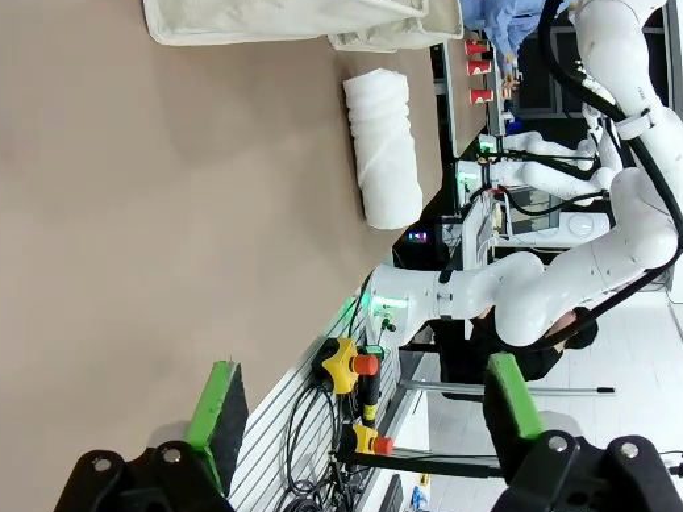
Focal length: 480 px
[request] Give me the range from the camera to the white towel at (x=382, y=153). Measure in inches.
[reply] 23.3
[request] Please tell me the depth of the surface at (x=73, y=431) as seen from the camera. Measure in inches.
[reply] 9.4
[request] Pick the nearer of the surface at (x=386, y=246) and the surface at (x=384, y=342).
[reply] surface at (x=386, y=246)
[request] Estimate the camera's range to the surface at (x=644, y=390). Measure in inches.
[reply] 110.4
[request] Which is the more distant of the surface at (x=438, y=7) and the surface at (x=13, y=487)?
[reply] surface at (x=438, y=7)
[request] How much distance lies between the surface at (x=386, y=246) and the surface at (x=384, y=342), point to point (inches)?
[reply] 15.5
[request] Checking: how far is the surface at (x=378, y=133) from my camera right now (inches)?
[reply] 22.9
